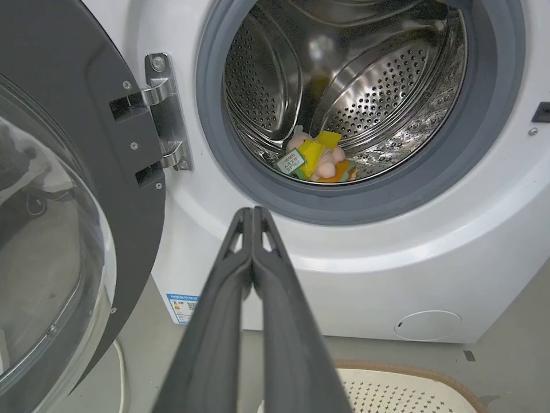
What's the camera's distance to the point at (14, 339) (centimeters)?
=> 25.5
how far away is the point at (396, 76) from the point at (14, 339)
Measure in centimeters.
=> 76.7
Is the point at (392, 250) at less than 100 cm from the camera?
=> Yes
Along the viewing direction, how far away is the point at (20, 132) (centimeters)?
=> 19.3
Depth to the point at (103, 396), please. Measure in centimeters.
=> 51.0
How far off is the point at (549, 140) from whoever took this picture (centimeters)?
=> 31.2
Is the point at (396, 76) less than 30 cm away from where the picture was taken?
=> No
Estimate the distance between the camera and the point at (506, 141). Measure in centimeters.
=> 31.8
